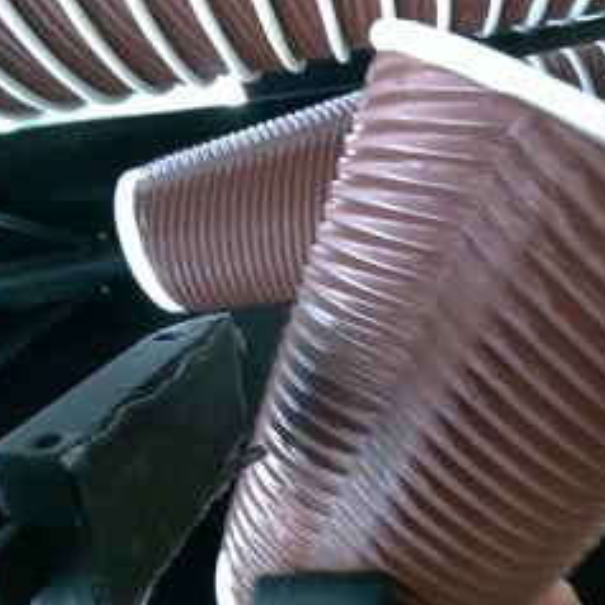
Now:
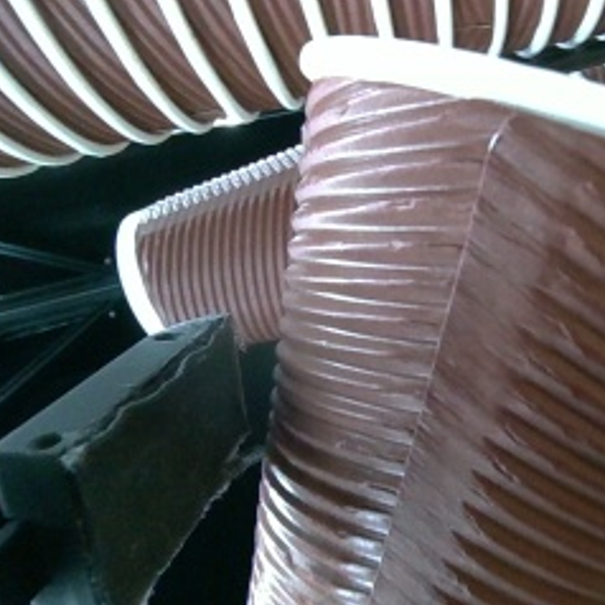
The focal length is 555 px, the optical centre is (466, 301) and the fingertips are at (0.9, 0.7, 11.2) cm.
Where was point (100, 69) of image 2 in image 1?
[107, 16]
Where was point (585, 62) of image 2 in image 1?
[578, 38]
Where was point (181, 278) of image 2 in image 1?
[178, 235]
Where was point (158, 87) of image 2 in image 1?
[163, 38]
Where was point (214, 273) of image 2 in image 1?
[211, 232]
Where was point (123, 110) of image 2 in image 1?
[128, 60]
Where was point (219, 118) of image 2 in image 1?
[221, 74]
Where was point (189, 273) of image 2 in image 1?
[186, 230]
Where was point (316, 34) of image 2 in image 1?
[320, 0]
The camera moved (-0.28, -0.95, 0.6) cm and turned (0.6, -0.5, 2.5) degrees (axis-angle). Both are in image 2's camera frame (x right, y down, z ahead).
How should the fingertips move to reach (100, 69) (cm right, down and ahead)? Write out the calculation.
Same point in image 1: (107, 16)
Lens distortion: small
Corrected for the turn = (107, 16) rotated by (-0.6, 0.5, -2.5) degrees = (104, 40)
Disparity in y = 40 − 69 = -29 px
Pixels from centre = 40 − 301 = -261 px
Depth = (focal length × move down − pixels from centre × move ahead) / disparity = (555 × (-0.95) − (-261) × 0.6) / (-29) = (-527.25 − (-156.6)) / (-29) = -370.65 / (-29) = 12.8 cm
Right of the camera = (x − centre x) × depth / focal length = (100 − 466) × 12.8 / 555 = -8.4 cm
Down from the camera = (y − centre y) × depth / focal length = (69 − 301) × 12.8 / 555 = -5.4 cm
Offset = (right, down, depth) − fingertips = (-8.4, -5.4, 12.8) − (0.9, 0.7, 11.2) = (-9.3, -6.1, 1.6) cm
Between the fingers? no
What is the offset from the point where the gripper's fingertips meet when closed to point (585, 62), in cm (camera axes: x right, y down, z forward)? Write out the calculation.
Same point in image 1: (578, 38)
Lens distortion: small
Corrected for the turn = (578, 38) rotated by (-0.6, 0.5, -2.5) degrees = (571, 40)
Disparity in y = 40 − 62 = -22 px
Pixels from centre = 40 − 301 = -261 px
Depth = (focal length × move down − pixels from centre × move ahead) / disparity = (555 × (-0.95) − (-261) × 0.6) / (-22) = (-527.25 − (-156.6)) / (-22) = -370.65 / (-22) = 16.8 cm
Right of the camera = (x − centre x) × depth / focal length = (585 − 466) × 16.8 / 555 = 3.6 cm
Down from the camera = (y − centre y) × depth / focal length = (62 − 301) × 16.8 / 555 = -7.2 cm
Offset = (right, down, depth) − fingertips = (3.6, -7.2, 16.8) − (0.9, 0.7, 11.2) = (2.7, -7.9, 5.6) cm
Between the fingers? no
